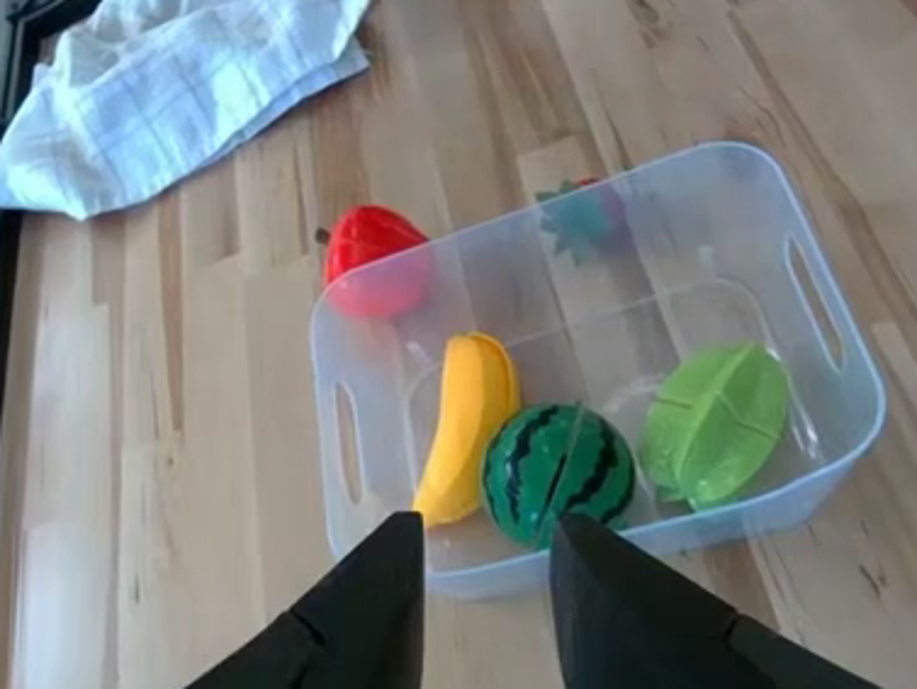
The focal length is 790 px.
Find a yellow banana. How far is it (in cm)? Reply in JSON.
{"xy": [480, 388], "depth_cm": 34.4}
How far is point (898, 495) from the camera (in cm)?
30.7
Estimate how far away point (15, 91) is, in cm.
64.4
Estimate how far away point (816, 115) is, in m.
0.391
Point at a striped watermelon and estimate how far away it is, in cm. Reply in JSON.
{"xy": [555, 458], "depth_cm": 31.0}
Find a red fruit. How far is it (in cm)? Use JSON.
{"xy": [370, 234], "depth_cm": 39.8}
